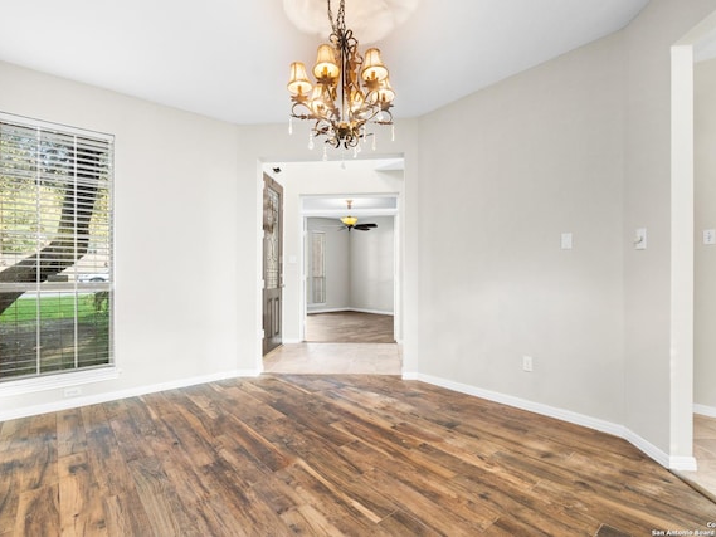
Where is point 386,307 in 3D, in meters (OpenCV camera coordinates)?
(0.79, 1.07, 10.11)

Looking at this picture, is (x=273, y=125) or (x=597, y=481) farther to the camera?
(x=273, y=125)

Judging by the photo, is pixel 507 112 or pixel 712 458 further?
pixel 507 112

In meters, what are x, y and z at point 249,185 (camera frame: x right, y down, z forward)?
(-1.22, -0.93, 4.15)

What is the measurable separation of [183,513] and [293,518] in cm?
54

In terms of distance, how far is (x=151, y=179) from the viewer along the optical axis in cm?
355

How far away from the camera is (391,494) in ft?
6.30

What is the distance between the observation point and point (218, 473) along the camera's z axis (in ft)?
7.01

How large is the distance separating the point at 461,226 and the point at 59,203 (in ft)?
11.7

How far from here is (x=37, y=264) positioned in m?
3.02

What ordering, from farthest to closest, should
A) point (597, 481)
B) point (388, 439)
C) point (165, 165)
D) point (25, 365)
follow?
1. point (165, 165)
2. point (25, 365)
3. point (388, 439)
4. point (597, 481)

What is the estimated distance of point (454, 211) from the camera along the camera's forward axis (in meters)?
3.66

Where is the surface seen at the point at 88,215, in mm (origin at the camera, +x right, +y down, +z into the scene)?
(-2382, -468, 3264)

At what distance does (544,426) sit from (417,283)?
5.83 ft

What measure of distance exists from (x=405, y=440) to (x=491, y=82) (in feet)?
10.0

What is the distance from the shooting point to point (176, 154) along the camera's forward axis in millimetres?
3712

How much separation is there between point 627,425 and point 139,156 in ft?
15.0

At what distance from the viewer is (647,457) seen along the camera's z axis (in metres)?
2.30

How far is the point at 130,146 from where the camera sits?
3.44 meters

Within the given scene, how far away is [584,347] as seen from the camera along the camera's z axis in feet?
9.13

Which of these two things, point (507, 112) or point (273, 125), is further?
point (273, 125)

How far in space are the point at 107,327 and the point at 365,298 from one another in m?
7.72

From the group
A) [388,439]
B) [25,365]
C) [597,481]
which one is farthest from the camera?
[25,365]
